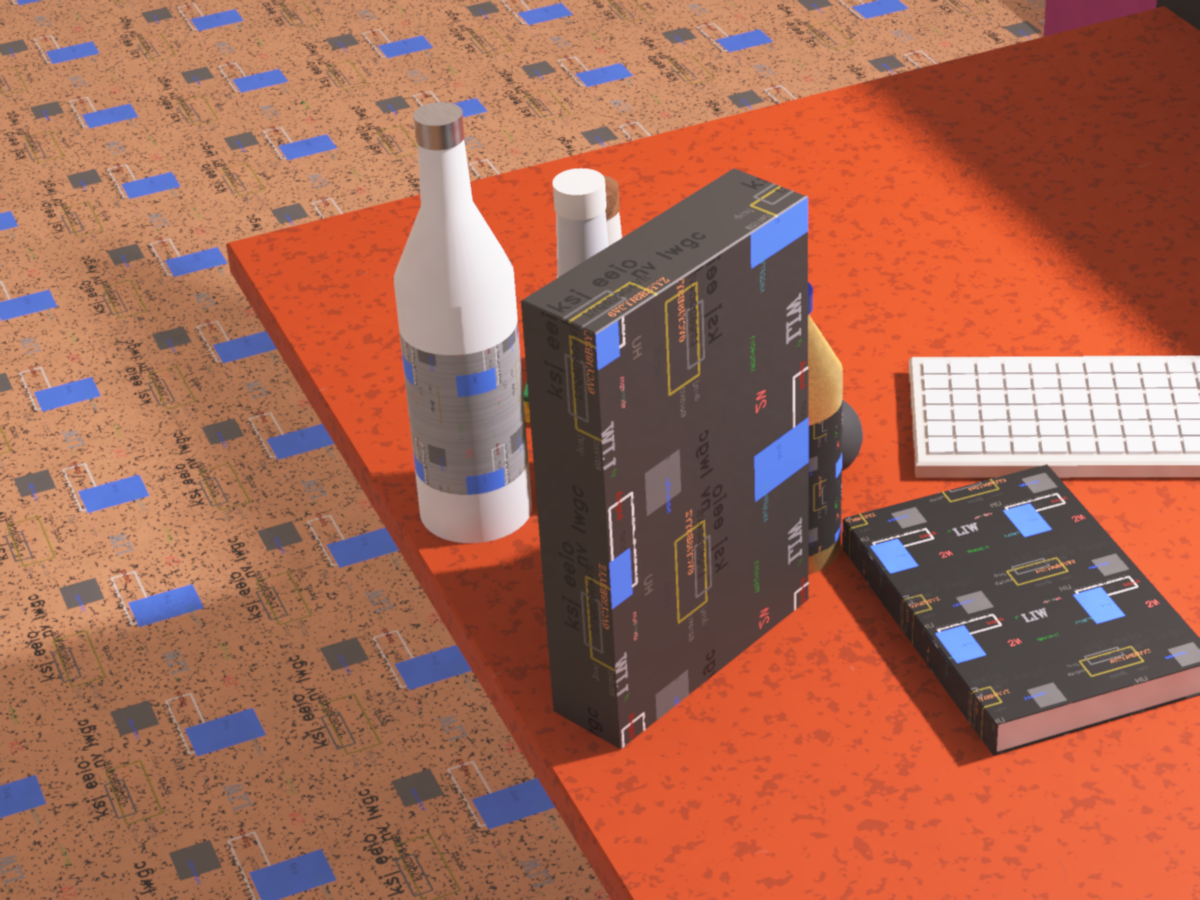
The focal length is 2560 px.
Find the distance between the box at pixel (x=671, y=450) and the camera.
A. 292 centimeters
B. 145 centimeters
B

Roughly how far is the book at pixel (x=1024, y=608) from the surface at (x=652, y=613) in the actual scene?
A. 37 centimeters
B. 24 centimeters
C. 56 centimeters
B

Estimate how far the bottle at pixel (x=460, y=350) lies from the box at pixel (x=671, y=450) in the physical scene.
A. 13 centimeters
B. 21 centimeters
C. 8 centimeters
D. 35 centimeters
B

